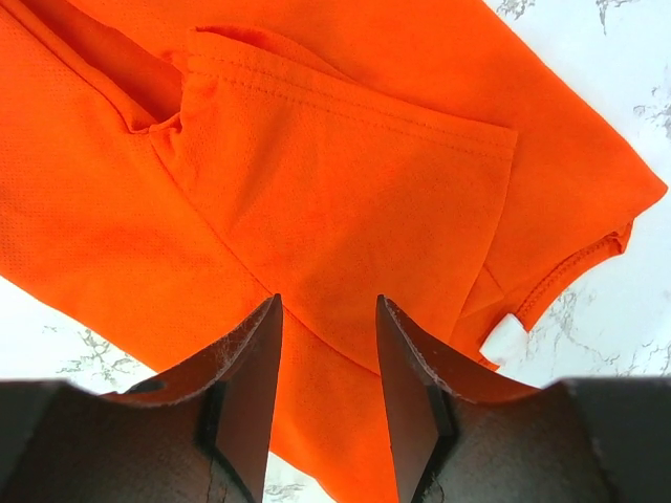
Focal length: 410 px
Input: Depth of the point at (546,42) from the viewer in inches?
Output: 7.7
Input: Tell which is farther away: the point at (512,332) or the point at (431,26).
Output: point at (512,332)
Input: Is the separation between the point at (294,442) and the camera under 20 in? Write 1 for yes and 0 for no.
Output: 1
